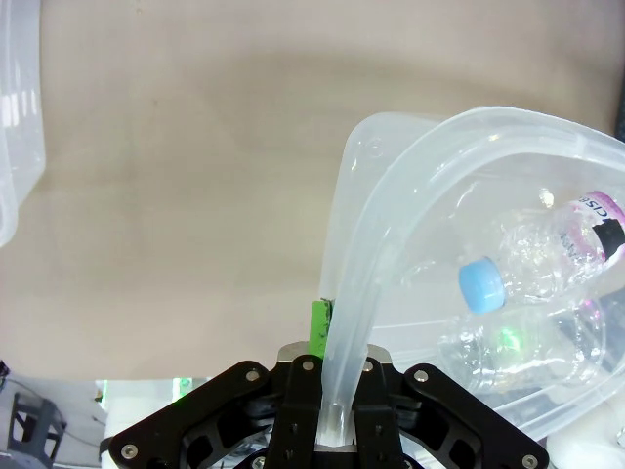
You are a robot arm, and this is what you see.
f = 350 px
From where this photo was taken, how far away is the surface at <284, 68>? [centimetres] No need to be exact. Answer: 26 cm.
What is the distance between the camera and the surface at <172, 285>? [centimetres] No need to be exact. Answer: 34 cm.
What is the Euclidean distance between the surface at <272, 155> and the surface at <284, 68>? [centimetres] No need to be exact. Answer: 8 cm.
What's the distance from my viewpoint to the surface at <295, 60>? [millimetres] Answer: 259 mm.
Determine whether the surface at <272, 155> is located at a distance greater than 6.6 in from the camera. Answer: Yep.
